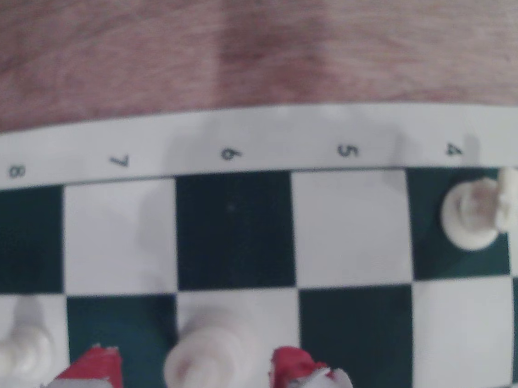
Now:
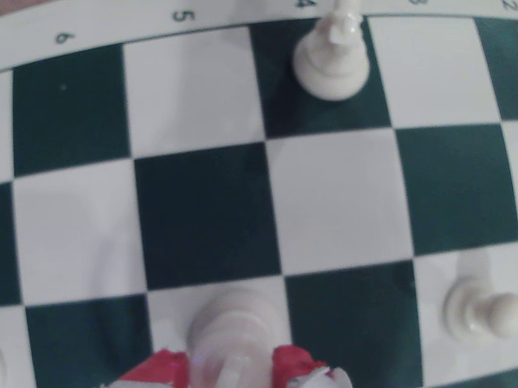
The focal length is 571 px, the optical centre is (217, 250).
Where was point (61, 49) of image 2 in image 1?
[228, 167]
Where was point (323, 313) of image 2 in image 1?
out of view
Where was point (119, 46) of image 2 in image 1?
[288, 174]
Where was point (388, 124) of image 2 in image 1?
[508, 272]
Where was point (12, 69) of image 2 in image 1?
[175, 178]
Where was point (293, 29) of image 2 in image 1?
[445, 180]
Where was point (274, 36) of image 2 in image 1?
[426, 183]
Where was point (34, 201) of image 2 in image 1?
[199, 317]
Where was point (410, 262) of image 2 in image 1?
out of view
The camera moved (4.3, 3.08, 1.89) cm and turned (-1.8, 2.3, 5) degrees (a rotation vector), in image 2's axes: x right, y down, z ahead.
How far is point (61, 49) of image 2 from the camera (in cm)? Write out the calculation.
Same point in image 1: (228, 167)
Lens distortion: too large to triangulate
Depth: about 16.4 cm
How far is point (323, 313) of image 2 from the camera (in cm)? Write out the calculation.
Same point in image 1: out of view, so can't triangulate
Depth: about 15.4 cm
